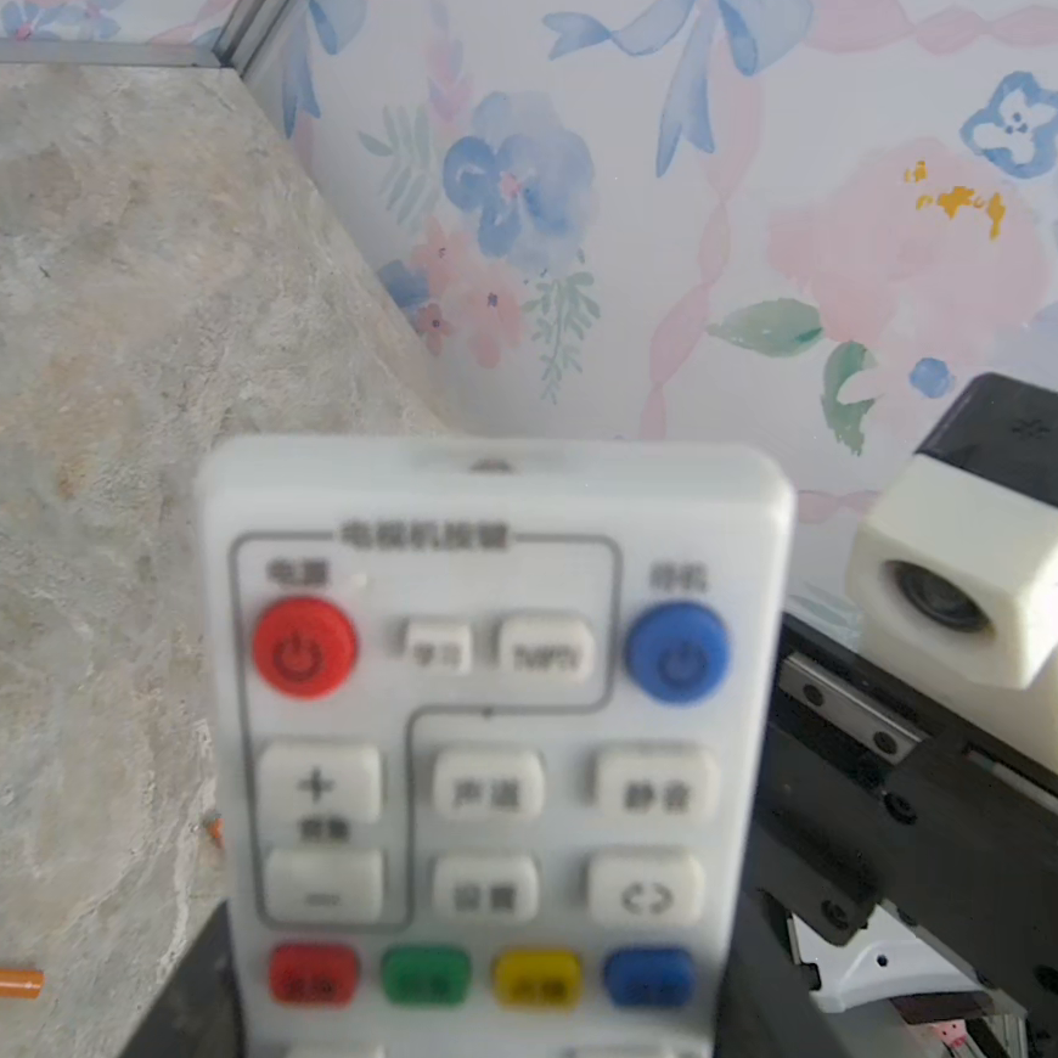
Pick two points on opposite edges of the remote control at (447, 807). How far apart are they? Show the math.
Real size ~ 4.7 cm
Opposite edges: (221, 807), (750, 807)
Apparent size = 750 - 221 = 529 px
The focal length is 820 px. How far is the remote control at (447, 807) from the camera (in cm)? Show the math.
Depth = focal length * real size / apparent size = 820 * 4.7 / 529 = 7.3 cm
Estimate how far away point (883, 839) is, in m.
0.20
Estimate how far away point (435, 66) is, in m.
0.74
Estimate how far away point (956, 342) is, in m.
0.61
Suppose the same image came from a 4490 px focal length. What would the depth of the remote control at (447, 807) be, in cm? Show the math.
Depth = focal length * real size / apparent size = 4490 * 4.7 / 529 = 39.9 cm
